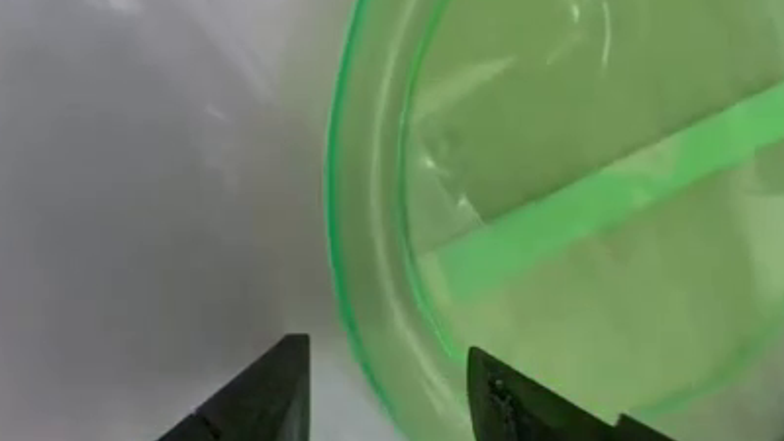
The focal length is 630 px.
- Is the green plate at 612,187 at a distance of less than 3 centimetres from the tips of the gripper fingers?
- No.
